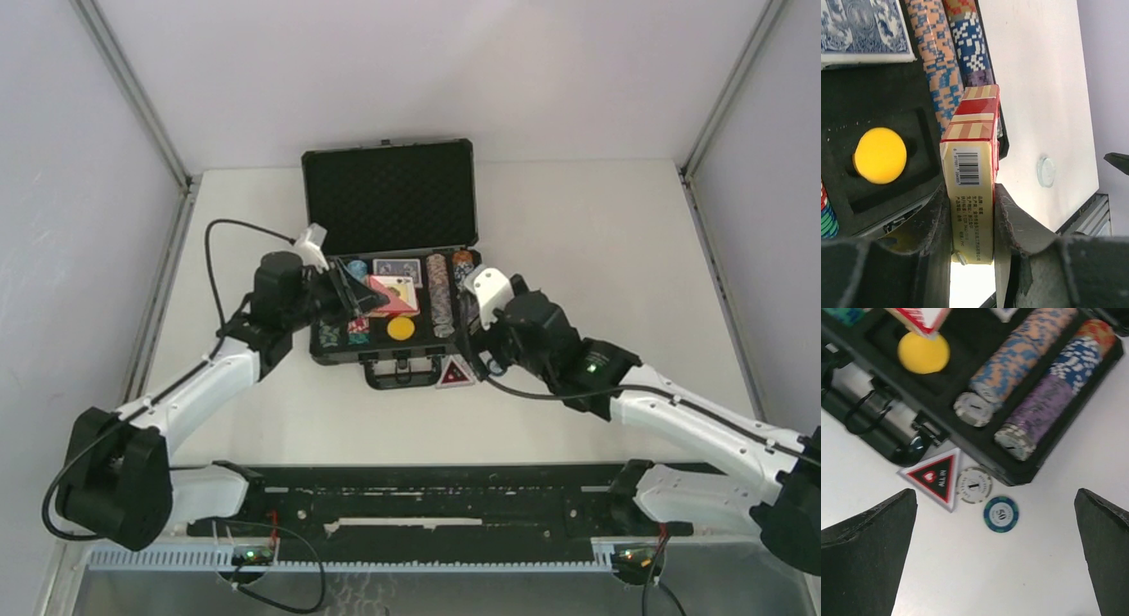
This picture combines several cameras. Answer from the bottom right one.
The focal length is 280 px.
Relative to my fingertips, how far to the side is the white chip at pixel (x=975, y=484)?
2.5 centimetres left.
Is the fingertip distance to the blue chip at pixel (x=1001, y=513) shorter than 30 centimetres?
Yes.
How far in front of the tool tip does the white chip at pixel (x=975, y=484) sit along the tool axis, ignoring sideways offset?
Approximately 9.2 centimetres.
